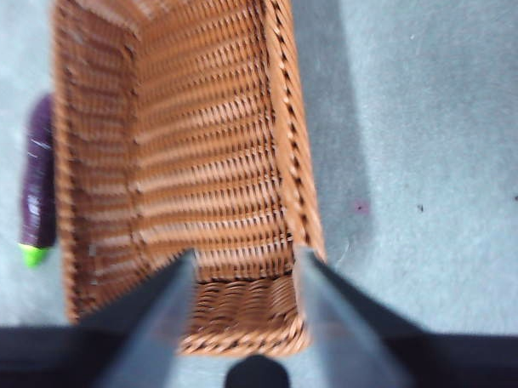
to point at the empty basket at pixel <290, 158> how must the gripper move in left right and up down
Right: 2.1 centimeters / up: 0.9 centimeters
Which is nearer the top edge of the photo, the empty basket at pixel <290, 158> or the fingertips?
The empty basket at pixel <290, 158>
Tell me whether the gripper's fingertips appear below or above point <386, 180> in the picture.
Below
